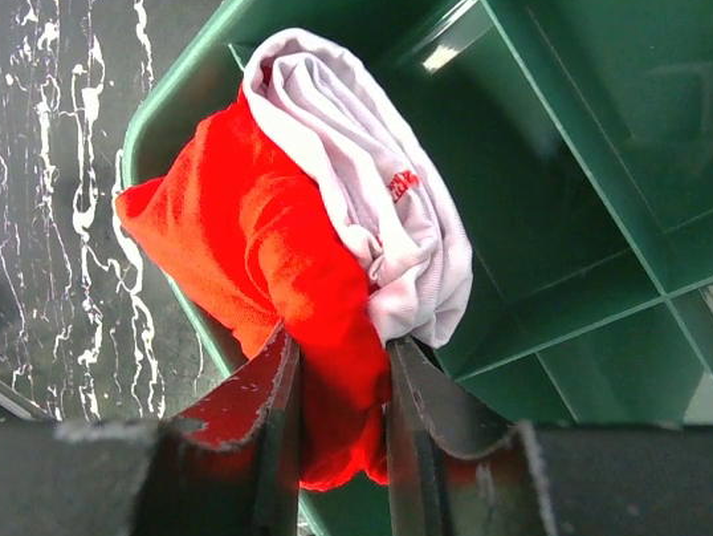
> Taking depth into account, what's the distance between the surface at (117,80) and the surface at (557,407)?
Roughly 27.0 centimetres.
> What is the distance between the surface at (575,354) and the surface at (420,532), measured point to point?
Roughly 14.4 centimetres.
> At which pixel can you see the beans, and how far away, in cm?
No beans in view, so I can't say.
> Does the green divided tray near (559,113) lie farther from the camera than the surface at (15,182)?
No.
